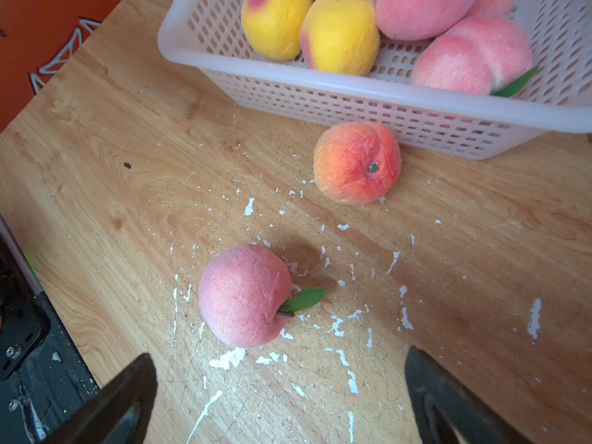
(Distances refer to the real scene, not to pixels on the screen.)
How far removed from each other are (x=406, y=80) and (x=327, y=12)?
0.348ft

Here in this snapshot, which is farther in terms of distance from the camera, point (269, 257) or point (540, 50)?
point (540, 50)

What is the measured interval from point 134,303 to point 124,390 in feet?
0.77

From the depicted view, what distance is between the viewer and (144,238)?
0.969ft

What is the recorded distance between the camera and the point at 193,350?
9.67 inches

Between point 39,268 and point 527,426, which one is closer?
point 527,426

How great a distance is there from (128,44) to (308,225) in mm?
439

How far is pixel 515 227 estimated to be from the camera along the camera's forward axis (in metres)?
0.23

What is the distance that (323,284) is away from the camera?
0.24m

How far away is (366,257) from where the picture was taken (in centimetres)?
24.1

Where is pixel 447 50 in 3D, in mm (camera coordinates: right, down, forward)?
(115, -122, 202)

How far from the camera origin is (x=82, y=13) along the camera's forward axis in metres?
0.47

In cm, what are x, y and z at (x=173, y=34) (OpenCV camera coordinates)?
(-11.6, -16.5, 23.5)

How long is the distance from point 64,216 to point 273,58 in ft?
1.10

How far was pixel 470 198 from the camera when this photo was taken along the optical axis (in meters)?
0.24

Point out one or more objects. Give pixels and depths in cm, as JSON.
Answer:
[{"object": "leaf", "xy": [303, 300], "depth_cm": 21.0}]

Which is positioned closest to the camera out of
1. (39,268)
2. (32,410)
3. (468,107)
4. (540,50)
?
(468,107)

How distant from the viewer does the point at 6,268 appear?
0.31 m
